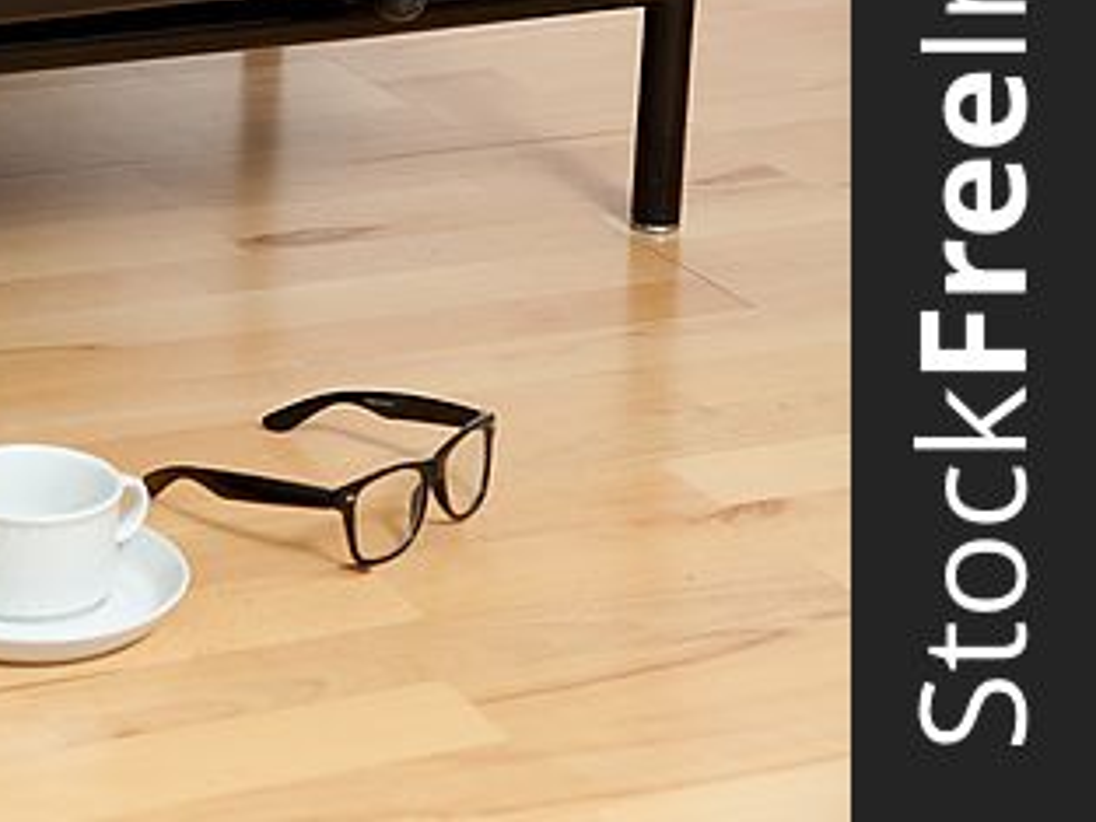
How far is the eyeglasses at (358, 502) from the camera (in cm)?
331.7
